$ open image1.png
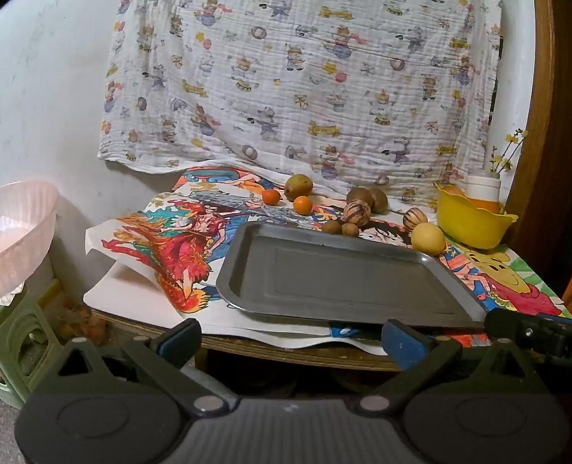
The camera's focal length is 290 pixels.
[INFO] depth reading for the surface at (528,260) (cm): 55
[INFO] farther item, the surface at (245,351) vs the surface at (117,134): surface at (117,134)
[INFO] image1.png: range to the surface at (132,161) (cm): 64
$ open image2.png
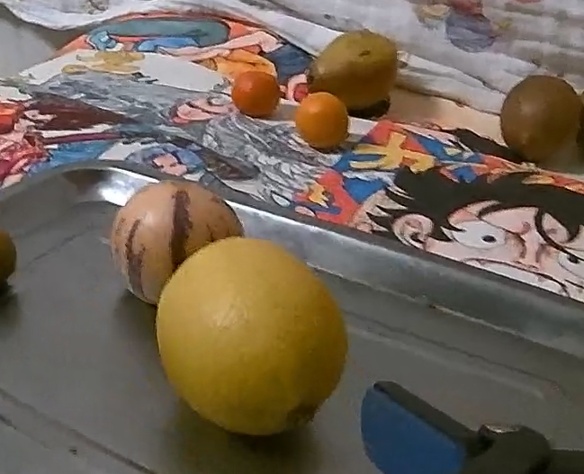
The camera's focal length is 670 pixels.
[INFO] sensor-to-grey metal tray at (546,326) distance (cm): 26
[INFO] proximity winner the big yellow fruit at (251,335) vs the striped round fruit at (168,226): big yellow fruit
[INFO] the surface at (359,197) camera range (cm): 36
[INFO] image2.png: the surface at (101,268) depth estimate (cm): 28
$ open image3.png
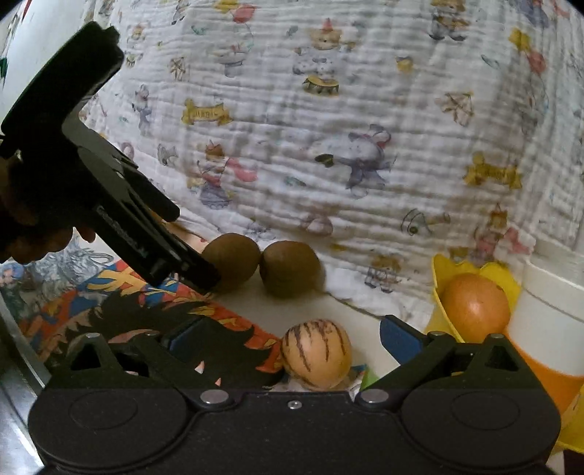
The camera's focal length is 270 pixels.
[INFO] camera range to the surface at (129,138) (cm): 34
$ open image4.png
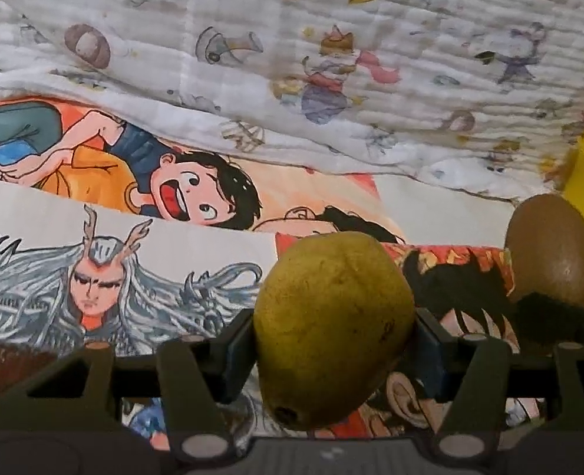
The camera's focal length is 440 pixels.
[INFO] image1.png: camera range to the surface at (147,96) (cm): 58
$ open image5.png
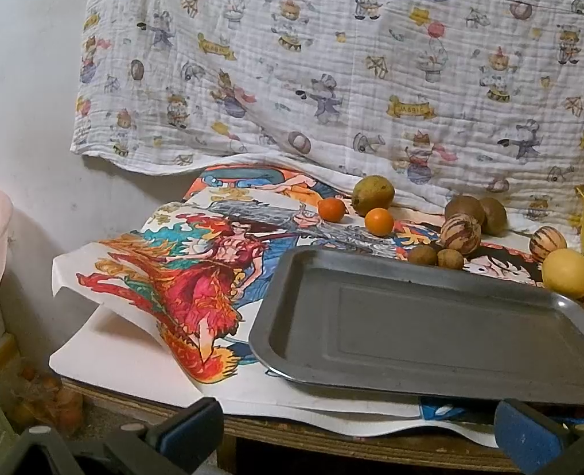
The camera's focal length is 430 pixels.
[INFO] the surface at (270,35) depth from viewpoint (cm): 60
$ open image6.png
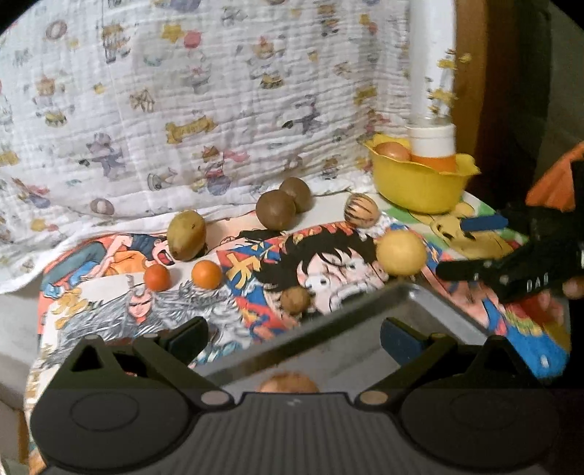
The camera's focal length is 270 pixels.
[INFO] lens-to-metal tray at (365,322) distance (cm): 26
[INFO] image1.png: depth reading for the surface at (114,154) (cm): 63
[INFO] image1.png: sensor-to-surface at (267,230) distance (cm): 40
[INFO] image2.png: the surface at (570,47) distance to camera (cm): 46
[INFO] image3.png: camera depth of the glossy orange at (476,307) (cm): 16
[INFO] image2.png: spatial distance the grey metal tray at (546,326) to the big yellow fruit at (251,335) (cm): 15
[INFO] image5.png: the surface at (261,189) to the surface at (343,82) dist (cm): 20
